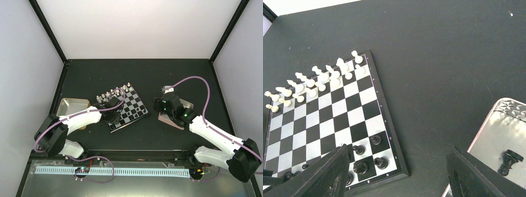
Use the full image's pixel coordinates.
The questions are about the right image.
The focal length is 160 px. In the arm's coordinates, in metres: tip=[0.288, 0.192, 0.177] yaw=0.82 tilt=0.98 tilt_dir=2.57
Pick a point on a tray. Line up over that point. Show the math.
Tray: at (485, 143)
Spot straight below the gripper: (427, 173)
Offset right in the picture ≈ 0.086 m
Offset up in the picture ≈ 0.038 m
Picture right, in the arm's axes = (cos(yaw), sin(yaw)) = (cos(0.82), sin(0.82)) = (0.682, 0.731)
Picture up, in the arm's axes = (-sin(yaw), cos(yaw)) = (-0.731, 0.682)
Move = offset right × picture right + offset up × picture up = 0.086 × (0.682, 0.731) + 0.038 × (-0.731, 0.682) = (0.031, 0.089) m
Goal = tip + move = (0.288, 0.192) + (0.031, 0.089) = (0.319, 0.281) m
Distance to move = √(0.031² + 0.089²) = 0.094 m
Lined up to begin with (within 0.02 m)? 0.094 ≥ 0.02, so no
